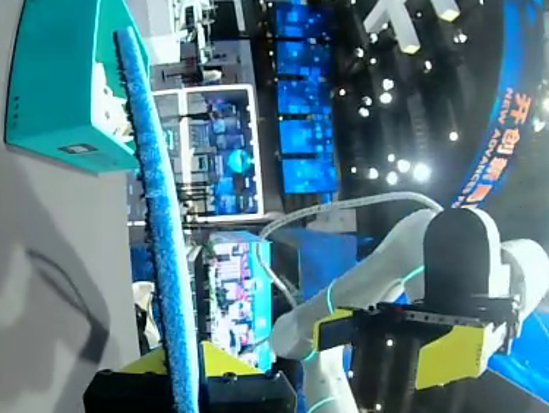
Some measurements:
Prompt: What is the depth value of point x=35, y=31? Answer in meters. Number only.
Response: 0.297

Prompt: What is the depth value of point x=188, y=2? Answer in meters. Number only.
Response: 4.621

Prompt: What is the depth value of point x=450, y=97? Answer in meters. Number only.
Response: 4.232

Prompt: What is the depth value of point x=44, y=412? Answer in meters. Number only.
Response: 0.290

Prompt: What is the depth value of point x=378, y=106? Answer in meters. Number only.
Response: 5.781

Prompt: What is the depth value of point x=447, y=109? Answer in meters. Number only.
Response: 4.336

